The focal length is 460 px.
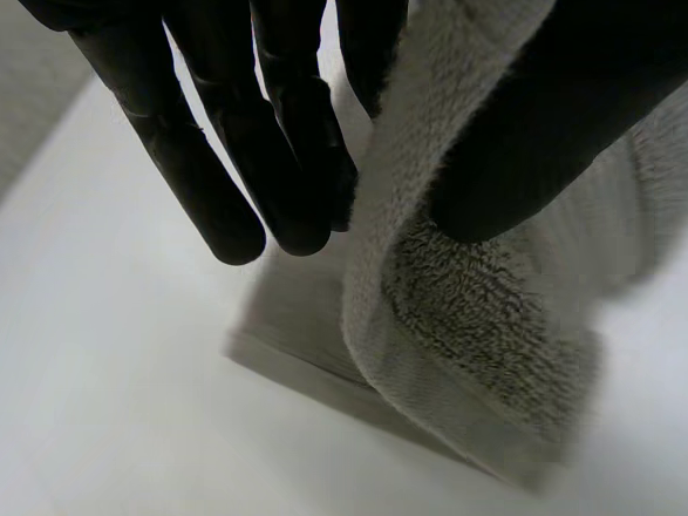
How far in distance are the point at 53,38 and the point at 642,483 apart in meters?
0.699

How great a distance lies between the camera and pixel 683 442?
0.527 ft

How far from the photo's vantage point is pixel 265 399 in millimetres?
271

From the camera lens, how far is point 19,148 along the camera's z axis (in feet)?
1.893

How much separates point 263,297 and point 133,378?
0.401 ft

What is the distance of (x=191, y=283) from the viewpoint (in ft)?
1.130

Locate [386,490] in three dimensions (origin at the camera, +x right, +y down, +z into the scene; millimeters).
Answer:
(20, 110, 216)

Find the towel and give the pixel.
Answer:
[471, 314]

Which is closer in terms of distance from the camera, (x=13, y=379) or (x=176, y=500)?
(x=176, y=500)

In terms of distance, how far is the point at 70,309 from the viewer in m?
0.415

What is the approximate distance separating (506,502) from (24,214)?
0.589 m

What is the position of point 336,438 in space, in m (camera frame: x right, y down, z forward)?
(-0.004, 0.094, 0.240)

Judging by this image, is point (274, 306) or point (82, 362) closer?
point (274, 306)

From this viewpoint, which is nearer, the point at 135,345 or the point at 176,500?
the point at 176,500

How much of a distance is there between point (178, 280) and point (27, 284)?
0.231 metres

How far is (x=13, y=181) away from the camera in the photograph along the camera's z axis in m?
0.585

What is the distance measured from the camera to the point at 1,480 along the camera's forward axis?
1.202ft

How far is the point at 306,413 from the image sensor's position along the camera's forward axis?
0.833ft
